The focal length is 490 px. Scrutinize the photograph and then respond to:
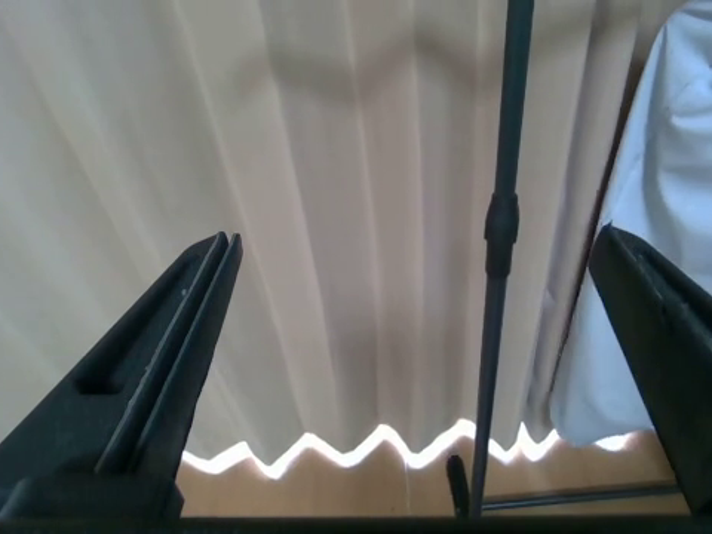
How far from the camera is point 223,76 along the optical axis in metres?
0.62

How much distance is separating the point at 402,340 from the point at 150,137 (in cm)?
57.7

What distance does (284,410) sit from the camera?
114.4 centimetres

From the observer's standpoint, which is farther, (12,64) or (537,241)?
(537,241)

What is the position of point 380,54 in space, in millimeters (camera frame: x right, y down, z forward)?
(32, -273, 615)

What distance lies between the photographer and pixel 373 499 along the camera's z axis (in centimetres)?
112.8

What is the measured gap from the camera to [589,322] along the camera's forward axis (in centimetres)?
85.1

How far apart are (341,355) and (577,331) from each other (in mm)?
455

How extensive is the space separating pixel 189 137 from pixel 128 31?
145mm

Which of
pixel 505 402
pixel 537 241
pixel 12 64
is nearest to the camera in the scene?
pixel 12 64

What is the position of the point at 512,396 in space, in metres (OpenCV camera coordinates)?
(0.338, 0.280, 1.021)

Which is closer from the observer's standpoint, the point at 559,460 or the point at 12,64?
the point at 12,64

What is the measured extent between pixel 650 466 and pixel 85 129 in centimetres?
130.5

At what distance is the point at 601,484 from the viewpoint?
1.07 metres

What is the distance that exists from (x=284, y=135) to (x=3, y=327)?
0.65 metres

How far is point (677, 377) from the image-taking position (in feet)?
0.38

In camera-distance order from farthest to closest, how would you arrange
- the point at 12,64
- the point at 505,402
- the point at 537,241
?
the point at 505,402
the point at 537,241
the point at 12,64

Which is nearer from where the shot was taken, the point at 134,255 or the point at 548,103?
the point at 548,103

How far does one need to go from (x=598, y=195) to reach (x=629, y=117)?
5.24 inches

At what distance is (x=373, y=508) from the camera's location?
3.624ft

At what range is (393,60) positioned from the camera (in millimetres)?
606

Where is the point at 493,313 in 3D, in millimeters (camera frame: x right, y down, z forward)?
(163, 55, 564)

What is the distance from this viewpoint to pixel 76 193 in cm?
71.6
